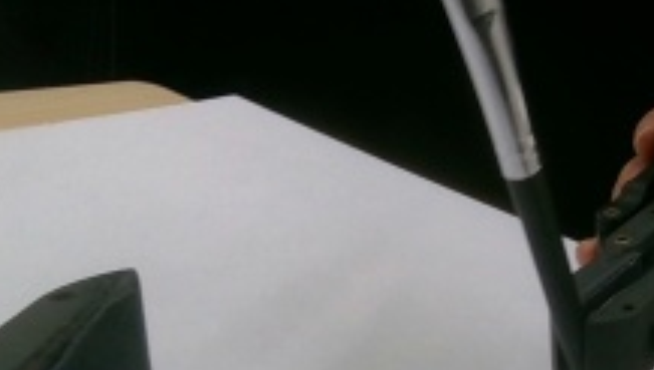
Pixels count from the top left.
Input: Check if the surface at [652, 203] is closer to camera than the surface at [456, 203].
Output: yes
Input: Work out how far the surface at [604, 200] is from the camera's viewpoint. Answer in centimetres.
Output: 105.4
Input: What distance is there between the surface at [456, 203] and the surface at [284, 58]? Answer in centimetres.
Output: 85.5
